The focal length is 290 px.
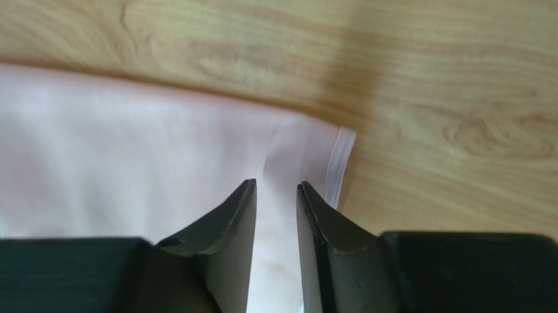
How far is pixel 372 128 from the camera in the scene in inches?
5.62

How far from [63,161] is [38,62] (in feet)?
0.218

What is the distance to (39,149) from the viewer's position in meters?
0.197

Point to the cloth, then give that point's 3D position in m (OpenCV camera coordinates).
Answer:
[159,147], at (-0.072, -0.005, 0.175)

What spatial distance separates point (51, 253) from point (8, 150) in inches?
9.47

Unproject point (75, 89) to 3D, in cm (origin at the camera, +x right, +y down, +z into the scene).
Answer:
(-12.1, -4.0, 17.0)

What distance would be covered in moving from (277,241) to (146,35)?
13.9 centimetres

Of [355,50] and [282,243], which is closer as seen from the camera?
[355,50]

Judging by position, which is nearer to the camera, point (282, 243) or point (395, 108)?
point (395, 108)

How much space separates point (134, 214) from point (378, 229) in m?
0.162

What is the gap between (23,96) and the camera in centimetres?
18.2

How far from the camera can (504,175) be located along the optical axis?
0.138 m

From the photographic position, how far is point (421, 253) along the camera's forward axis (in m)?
0.033

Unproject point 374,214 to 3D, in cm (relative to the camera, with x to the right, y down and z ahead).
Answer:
(5.3, 3.2, 16.2)

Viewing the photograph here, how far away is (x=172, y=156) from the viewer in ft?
0.575

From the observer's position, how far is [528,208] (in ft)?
0.468

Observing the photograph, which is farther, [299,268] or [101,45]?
[299,268]

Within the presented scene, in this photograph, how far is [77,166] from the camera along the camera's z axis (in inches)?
7.74
